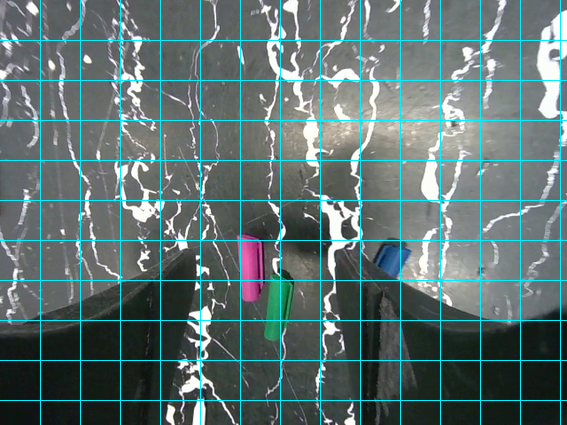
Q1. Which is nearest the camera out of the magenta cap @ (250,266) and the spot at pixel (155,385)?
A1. The spot at pixel (155,385).

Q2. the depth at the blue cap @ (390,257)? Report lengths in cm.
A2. 20.1 cm.

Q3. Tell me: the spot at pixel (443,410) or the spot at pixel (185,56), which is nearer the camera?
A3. The spot at pixel (443,410).

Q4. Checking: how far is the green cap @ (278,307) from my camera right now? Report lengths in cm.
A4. 21.6 cm.

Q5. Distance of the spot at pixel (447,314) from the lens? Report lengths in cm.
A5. 7.7 cm.

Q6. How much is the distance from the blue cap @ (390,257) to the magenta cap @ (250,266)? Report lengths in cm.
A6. 8.4 cm.

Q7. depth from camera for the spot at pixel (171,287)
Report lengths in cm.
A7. 11.1 cm.

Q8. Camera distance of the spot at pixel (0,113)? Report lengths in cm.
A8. 23.8 cm.

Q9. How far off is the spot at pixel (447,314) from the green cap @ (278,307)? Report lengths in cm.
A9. 14.9 cm.

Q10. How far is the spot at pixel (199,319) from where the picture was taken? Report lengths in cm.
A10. 23.8 cm.

